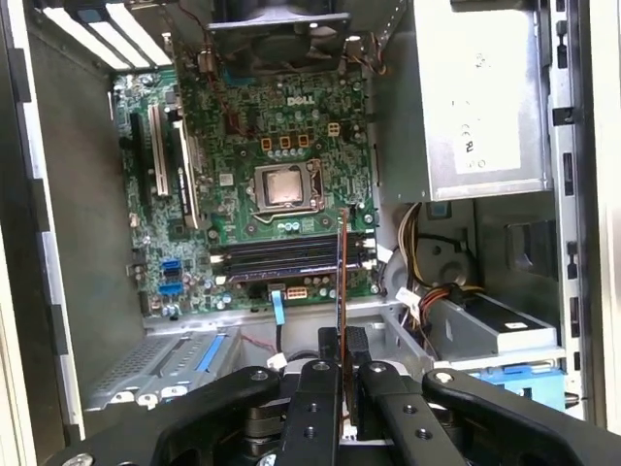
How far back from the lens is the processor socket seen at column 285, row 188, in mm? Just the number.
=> 380
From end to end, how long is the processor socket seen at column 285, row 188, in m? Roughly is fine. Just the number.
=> 0.07
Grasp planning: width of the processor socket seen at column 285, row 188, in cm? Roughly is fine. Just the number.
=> 5
